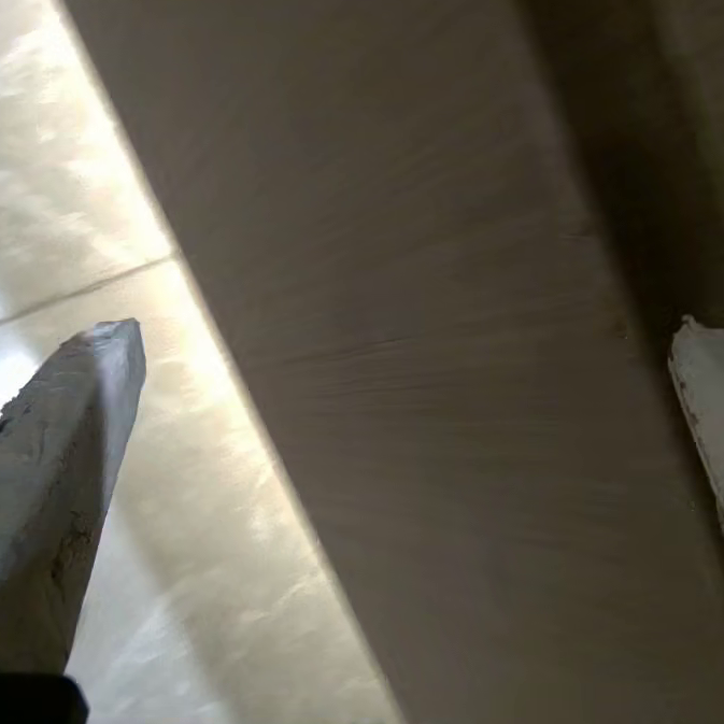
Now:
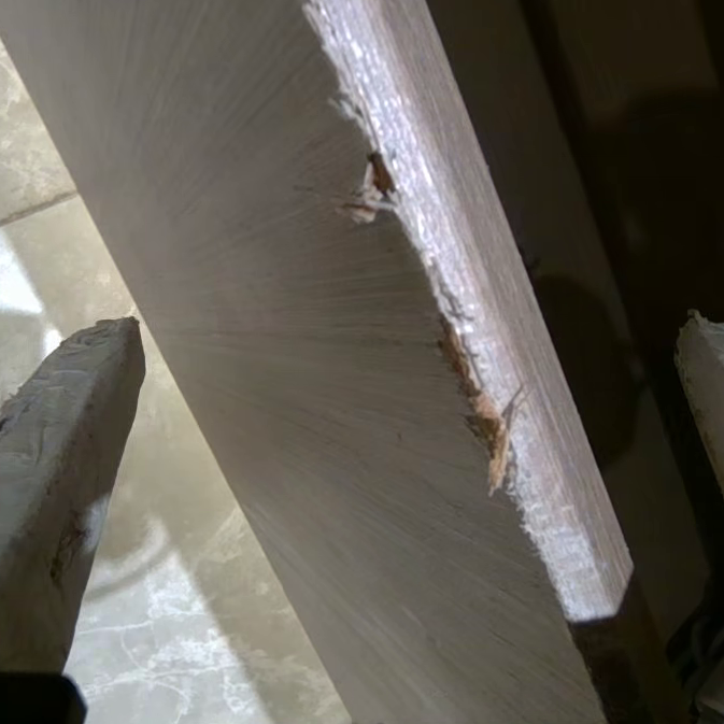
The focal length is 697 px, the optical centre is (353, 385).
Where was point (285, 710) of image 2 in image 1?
out of view
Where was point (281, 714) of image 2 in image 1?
out of view
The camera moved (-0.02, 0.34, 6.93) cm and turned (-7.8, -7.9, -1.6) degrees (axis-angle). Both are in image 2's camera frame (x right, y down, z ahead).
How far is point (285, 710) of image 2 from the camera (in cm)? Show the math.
Same point in image 1: out of view, so can't triangulate
Estimated depth: about 54.1 cm
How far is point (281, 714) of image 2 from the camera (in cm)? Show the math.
Same point in image 1: out of view, so can't triangulate
Estimated depth: about 54.0 cm
